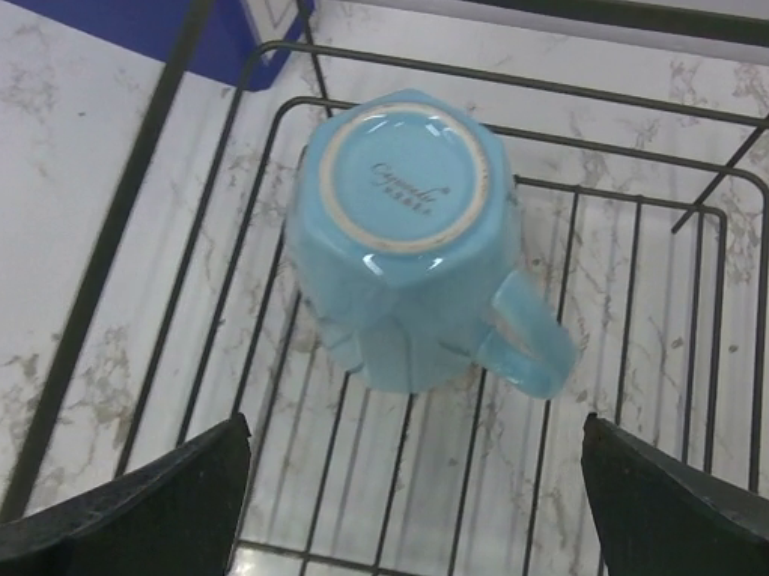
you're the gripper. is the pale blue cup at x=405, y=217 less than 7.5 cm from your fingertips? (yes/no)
Yes.
